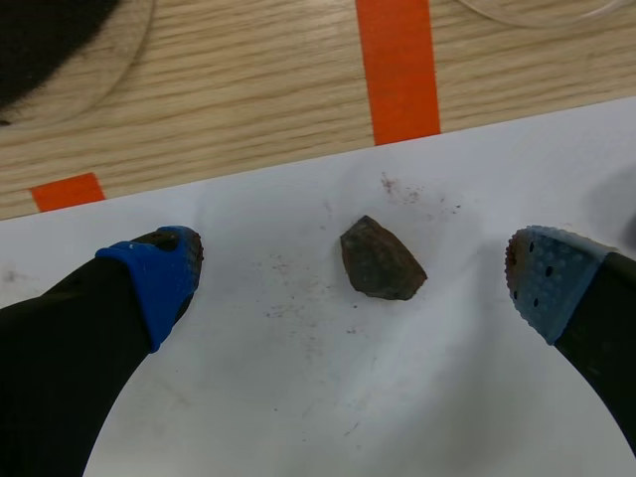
Q: What gripper opening do I need for the mineral? Use a full sentence.
A: The width across the mineral works out to 3 centimeters.
